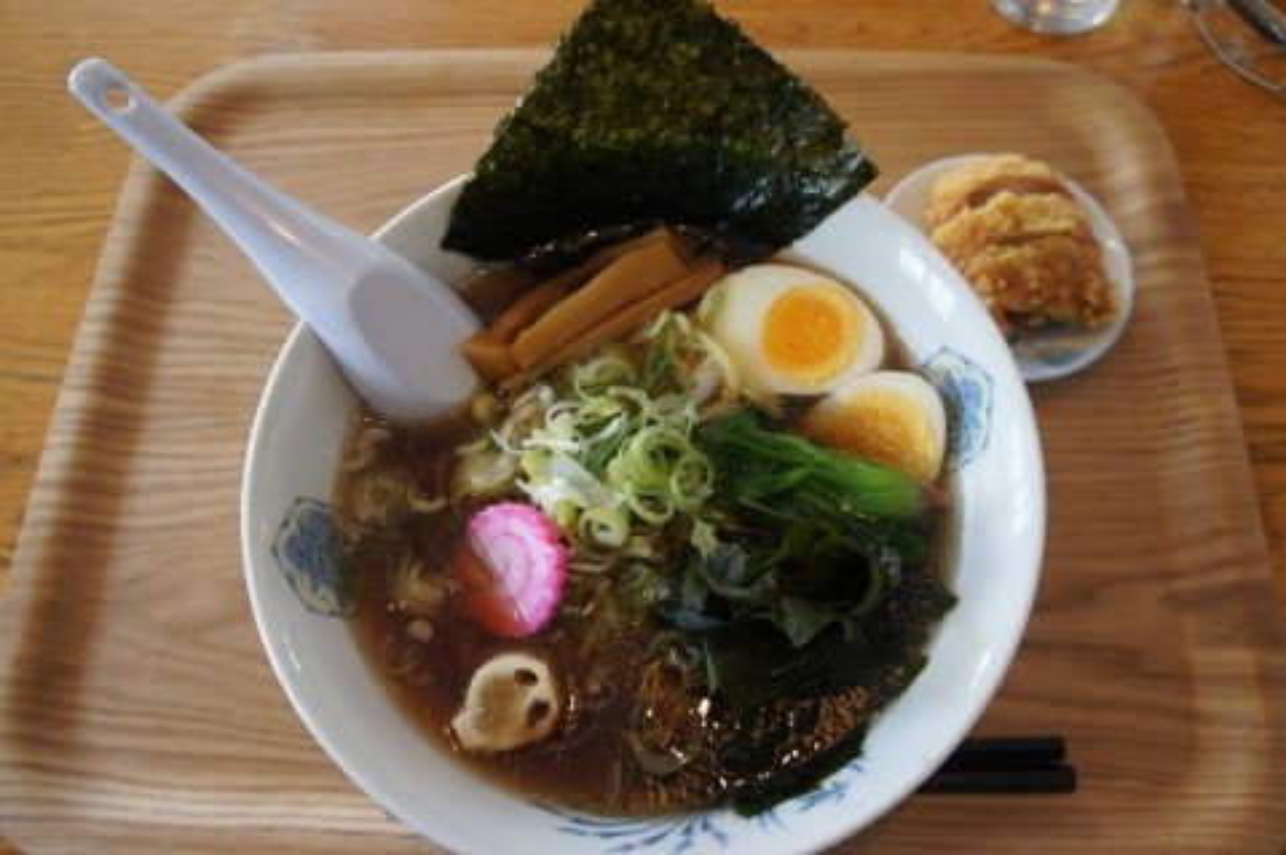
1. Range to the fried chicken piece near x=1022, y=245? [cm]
approx. 49.8cm
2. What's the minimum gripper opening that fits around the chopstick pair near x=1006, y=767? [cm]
approx. 1.6cm
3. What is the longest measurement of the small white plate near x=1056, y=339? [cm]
approx. 8.9cm
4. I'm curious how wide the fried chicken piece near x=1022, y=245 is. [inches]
approx. 1.8in
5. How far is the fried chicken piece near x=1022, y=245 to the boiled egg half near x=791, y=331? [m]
approx. 0.093m
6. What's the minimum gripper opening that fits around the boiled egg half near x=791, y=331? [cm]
approx. 3.9cm
